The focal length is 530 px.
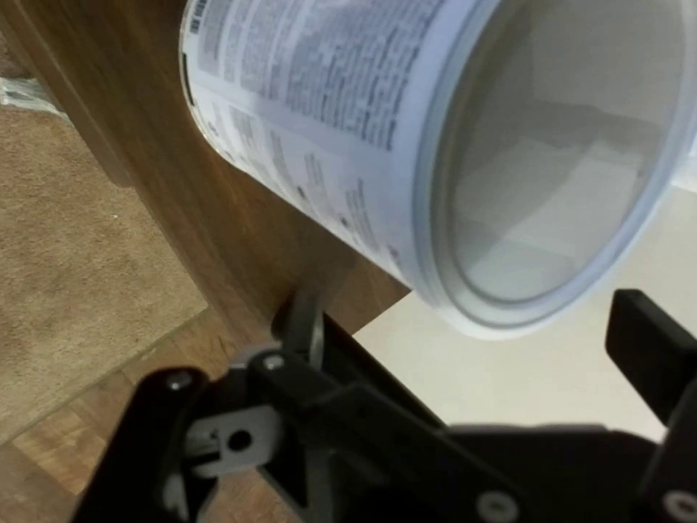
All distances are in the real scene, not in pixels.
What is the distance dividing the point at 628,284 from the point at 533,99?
0.55 meters

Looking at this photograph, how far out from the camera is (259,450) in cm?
11.7

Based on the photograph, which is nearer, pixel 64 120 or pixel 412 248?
pixel 412 248

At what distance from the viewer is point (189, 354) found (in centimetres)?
167.7

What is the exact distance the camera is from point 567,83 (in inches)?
4.49

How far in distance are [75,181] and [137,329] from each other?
0.46m

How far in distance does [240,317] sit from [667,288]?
0.47 metres

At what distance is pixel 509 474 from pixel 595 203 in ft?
0.28

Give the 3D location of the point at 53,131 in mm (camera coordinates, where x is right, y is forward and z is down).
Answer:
(-653, 1210, -289)

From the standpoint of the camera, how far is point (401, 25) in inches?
4.06

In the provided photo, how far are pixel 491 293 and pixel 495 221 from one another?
0.02m

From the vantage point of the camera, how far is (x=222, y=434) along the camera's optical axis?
113 millimetres

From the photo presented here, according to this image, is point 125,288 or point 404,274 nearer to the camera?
point 404,274

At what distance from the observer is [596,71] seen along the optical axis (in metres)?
0.12

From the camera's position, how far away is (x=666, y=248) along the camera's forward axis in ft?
1.69

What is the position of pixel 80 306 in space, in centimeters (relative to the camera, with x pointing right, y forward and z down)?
(-69.3, 141.2, 11.6)

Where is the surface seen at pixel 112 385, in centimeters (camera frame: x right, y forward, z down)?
(-67.8, 156.4, 35.8)

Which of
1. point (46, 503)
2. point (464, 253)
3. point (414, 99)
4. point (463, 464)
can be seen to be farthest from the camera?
point (46, 503)

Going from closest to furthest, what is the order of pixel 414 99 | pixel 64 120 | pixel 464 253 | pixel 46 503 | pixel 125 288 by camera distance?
1. pixel 414 99
2. pixel 464 253
3. pixel 64 120
4. pixel 125 288
5. pixel 46 503

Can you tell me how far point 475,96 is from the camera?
0.10m

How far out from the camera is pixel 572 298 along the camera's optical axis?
149mm

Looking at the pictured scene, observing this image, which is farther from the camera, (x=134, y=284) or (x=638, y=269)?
(x=134, y=284)

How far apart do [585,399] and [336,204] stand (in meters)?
0.77
